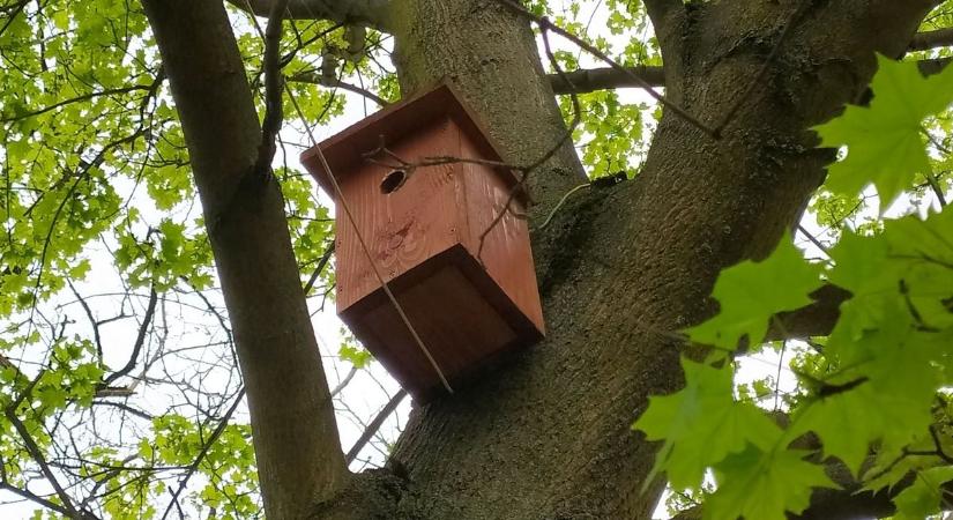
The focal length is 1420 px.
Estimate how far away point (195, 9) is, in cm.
143.4
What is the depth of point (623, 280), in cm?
152.1
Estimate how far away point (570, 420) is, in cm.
145.4
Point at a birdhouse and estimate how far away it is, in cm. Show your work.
Location: (429, 240)
Edge pixels: (394, 106), (463, 377)
Apparent size = sqrt((463 - 394)^2 + (377 - 106)^2) = 280 px
Physical size ≈ 30.4 cm
Distance from the camera = focal length * physical size / apparent size = 1420 * 30.4 / 280 = 154.2 cm
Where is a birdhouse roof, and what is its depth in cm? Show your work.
Location: (395, 132)
Edge pixels: (303, 153), (478, 123)
Apparent size = sqrt((478 - 303)^2 + (153 - 123)^2) = 178 px
Physical size ≈ 20.4 cm
Distance from the camera = focal length * physical size / apparent size = 1420 * 20.4 / 178 = 162.7 cm
